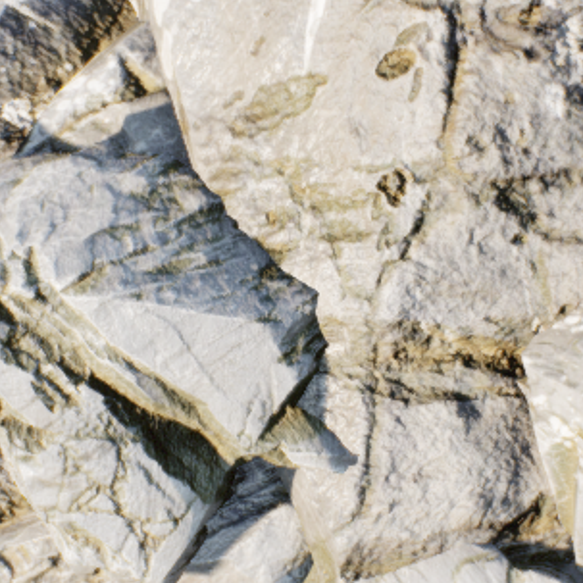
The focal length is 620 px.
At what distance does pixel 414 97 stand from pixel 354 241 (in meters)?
1.91

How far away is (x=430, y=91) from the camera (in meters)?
7.63

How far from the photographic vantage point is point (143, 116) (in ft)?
29.5

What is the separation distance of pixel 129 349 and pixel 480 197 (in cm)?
480

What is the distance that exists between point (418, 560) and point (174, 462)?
3.67m

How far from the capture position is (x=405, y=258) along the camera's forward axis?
25.8 feet

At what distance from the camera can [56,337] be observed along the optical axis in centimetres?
780

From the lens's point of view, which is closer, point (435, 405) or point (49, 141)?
point (435, 405)

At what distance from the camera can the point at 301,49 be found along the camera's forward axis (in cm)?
811

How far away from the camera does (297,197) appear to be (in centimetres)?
826

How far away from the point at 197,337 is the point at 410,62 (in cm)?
431

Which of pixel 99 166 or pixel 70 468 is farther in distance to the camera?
pixel 99 166

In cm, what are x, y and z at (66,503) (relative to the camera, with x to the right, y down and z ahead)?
(-300, 282, 807)

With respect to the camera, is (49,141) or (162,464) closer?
(162,464)

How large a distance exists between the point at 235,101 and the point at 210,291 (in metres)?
2.68

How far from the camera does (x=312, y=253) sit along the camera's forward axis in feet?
27.0

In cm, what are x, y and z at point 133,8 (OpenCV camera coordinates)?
(-239, -425, 935)

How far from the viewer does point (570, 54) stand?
25.0ft

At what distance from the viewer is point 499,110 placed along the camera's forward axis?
25.2 feet

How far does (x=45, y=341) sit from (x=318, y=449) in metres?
3.82

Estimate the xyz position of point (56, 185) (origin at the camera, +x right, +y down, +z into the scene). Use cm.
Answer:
(-321, -143, 840)
